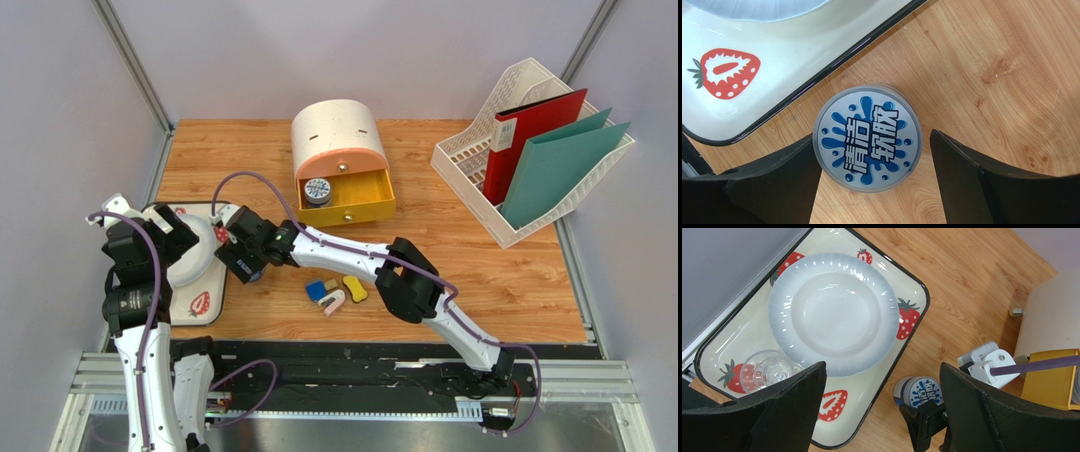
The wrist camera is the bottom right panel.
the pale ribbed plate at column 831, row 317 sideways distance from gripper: left by 9 centimeters
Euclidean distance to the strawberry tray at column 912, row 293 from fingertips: 30 centimeters
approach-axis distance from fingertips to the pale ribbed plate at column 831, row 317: 18 centimeters
